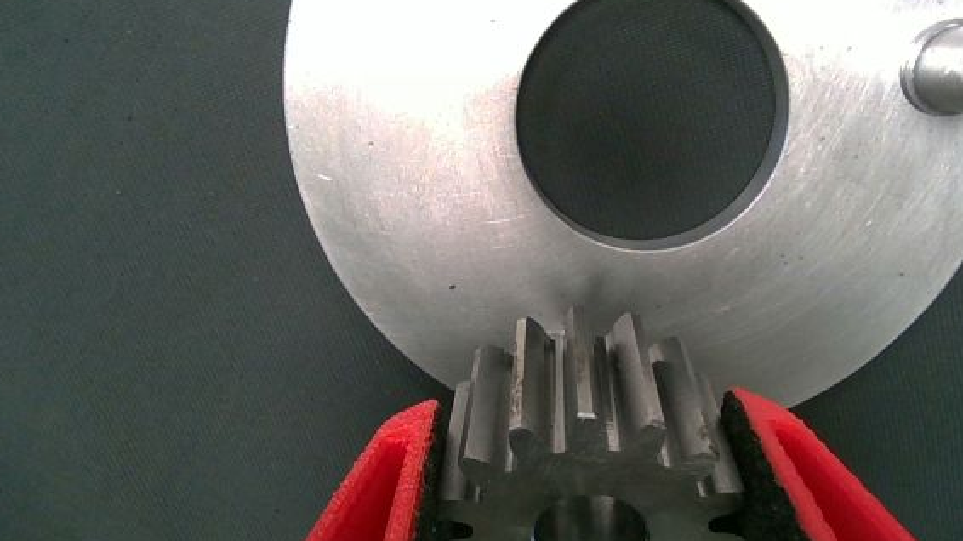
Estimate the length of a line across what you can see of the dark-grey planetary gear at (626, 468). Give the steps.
True size ~ 3.8 cm
Edge pixels: (442, 474), (733, 466)
Apparent size = sqrt((733 - 442)**2 + (474 - 466)**2) = 291 px
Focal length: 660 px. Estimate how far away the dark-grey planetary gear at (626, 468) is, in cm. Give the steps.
Distance = focal length * true size / apparent size = 660 * 3.8 / 291 = 8.6 cm
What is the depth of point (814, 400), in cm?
14.2
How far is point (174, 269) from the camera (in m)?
0.139
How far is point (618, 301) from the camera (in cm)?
13.2
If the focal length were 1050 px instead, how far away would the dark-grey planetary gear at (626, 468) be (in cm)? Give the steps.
Distance = focal length * true size / apparent size = 1050 * 3.8 / 291 = 13.7 cm
